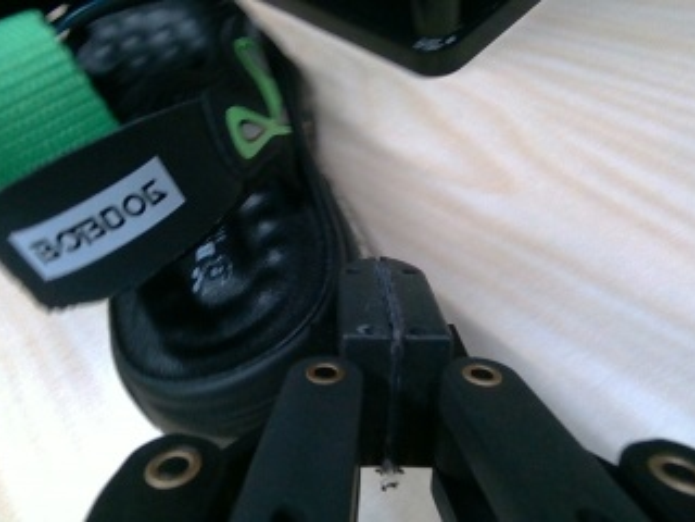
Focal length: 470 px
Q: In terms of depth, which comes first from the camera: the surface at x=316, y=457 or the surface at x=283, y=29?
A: surface at x=316, y=457
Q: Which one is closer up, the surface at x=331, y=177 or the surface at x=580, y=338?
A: surface at x=580, y=338
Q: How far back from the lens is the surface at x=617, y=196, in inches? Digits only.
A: 5.6
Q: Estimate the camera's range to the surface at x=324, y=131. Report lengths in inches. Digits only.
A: 7.1
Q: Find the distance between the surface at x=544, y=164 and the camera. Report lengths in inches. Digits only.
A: 6.0
